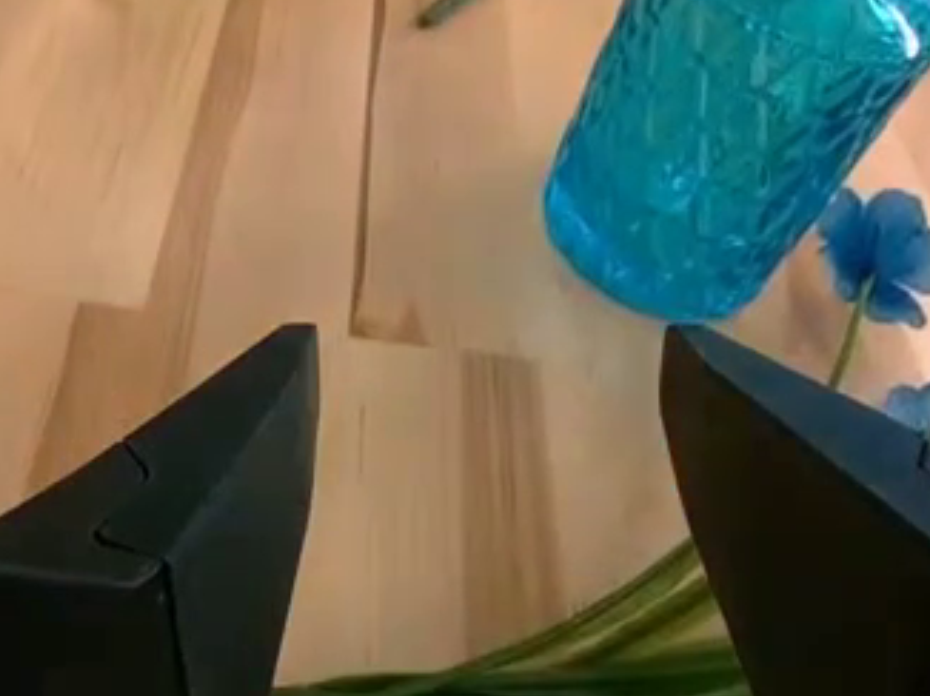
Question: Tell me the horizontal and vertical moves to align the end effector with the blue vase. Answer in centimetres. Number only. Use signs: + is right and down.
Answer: +5.6, -2.8

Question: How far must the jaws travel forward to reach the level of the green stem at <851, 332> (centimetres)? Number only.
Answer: 10.6

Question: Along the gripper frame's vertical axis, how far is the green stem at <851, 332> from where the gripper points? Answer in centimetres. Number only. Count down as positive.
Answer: +5.1

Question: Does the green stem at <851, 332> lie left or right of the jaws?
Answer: right

